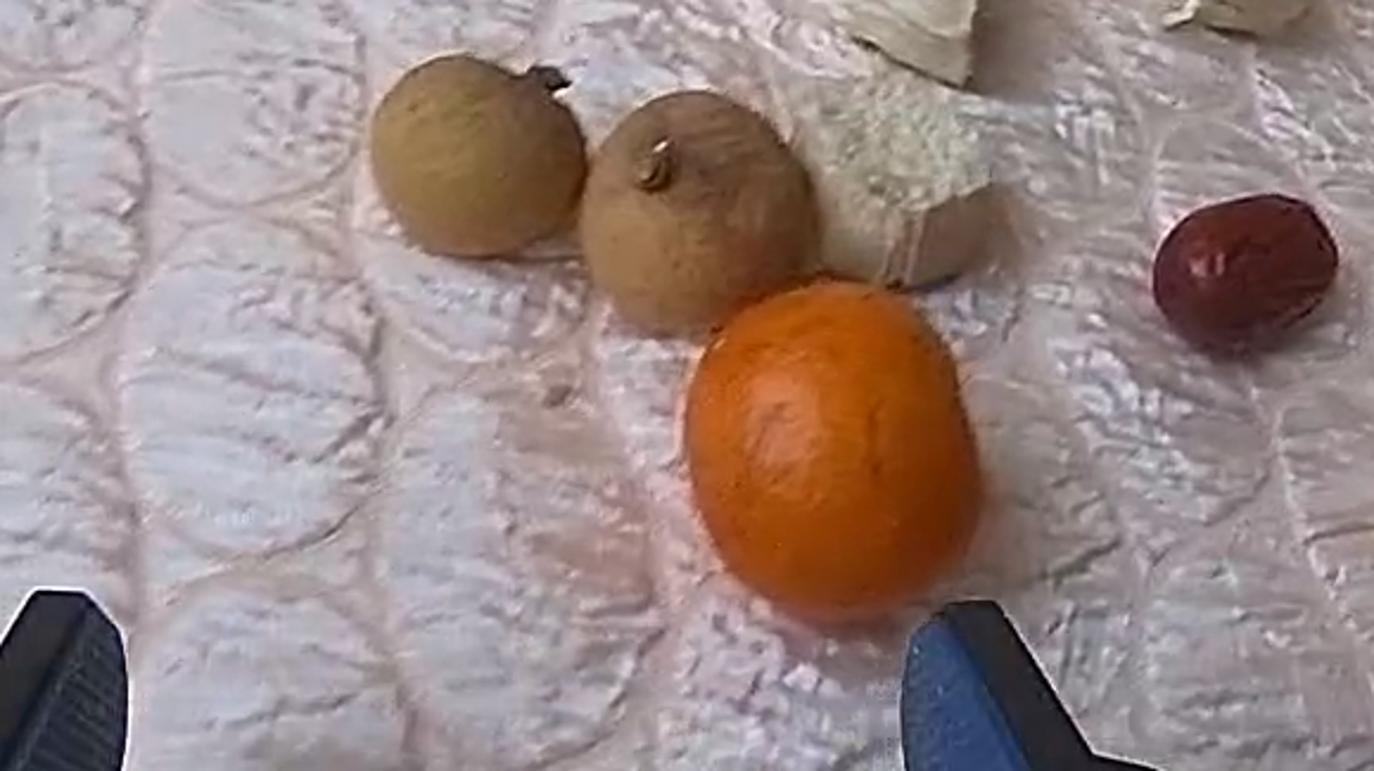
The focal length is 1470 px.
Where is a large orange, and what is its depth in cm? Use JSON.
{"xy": [836, 478], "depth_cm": 13.6}
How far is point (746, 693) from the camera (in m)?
0.149
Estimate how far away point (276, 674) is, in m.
0.146
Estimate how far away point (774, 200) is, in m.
0.163
